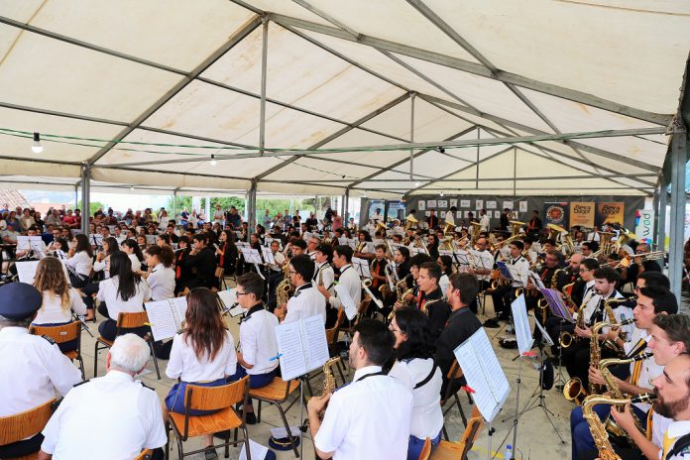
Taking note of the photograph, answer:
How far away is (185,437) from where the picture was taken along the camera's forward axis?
2984 millimetres

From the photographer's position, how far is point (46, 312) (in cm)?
443

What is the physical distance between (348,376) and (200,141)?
7.70 meters

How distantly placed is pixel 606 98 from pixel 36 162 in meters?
11.0

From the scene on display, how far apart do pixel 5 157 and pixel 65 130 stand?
5.22 feet

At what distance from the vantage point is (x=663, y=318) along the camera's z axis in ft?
8.50

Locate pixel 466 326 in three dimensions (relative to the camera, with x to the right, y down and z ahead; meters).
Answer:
(1.04, 0.83, 3.76)

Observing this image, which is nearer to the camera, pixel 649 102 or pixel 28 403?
pixel 28 403

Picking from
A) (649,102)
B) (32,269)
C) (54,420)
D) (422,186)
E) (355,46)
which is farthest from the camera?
(422,186)

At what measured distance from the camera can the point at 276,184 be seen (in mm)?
16156

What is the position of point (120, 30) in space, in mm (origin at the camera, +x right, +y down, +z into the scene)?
(-3405, -3029, 6668)

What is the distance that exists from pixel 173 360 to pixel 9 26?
5724 millimetres

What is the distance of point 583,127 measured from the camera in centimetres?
767

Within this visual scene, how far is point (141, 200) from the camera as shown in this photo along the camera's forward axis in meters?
37.2

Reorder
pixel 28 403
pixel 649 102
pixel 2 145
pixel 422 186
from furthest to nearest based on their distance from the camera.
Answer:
pixel 422 186 → pixel 2 145 → pixel 649 102 → pixel 28 403

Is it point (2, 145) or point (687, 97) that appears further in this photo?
point (2, 145)

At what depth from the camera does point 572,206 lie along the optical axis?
19.7 metres

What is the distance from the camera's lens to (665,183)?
9.98 meters

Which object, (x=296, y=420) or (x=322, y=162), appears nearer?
(x=296, y=420)

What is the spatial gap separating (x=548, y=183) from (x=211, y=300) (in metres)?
19.6

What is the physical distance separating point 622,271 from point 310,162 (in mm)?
10176

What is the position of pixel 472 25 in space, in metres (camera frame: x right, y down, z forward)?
(1.26, -2.02, 4.34)

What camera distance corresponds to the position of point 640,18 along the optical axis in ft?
9.64
